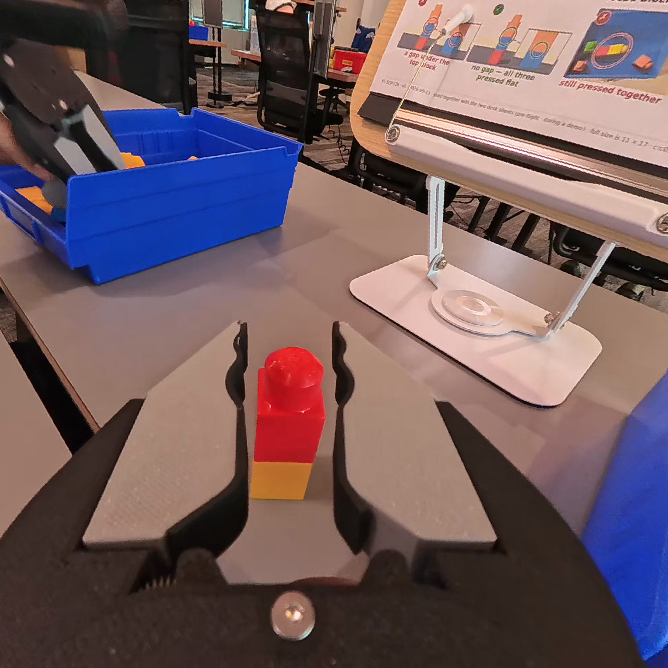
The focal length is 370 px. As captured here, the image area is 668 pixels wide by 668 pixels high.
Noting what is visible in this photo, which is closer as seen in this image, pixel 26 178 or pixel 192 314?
pixel 192 314

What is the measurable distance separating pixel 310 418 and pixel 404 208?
22.61 inches

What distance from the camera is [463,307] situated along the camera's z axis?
0.404 meters

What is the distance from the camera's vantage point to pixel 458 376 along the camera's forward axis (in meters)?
0.331

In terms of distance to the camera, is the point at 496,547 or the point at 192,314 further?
the point at 192,314

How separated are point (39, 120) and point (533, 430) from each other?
17.21 inches

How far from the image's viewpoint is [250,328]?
0.329 metres

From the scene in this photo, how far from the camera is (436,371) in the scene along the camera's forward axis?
0.330m

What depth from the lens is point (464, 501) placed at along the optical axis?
0.070m

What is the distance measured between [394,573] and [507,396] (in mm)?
298

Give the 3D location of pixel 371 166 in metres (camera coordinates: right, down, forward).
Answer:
(0.205, -0.970, 2.314)

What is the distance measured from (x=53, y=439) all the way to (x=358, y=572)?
19.5 cm

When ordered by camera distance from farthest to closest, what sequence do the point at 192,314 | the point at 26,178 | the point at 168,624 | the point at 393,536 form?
the point at 26,178 > the point at 192,314 > the point at 393,536 > the point at 168,624

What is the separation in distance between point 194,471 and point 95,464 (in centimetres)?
2.1

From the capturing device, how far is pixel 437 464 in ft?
0.255

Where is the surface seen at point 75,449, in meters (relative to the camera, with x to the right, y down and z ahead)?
(-0.159, 0.072, 0.207)

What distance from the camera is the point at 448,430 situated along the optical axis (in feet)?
0.286

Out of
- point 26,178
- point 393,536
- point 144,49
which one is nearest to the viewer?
point 393,536

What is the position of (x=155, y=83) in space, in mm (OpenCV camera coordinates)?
(-845, -1165, 1752)

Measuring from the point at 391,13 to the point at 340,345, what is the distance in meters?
0.349

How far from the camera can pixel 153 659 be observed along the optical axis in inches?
1.59

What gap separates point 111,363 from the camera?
263mm
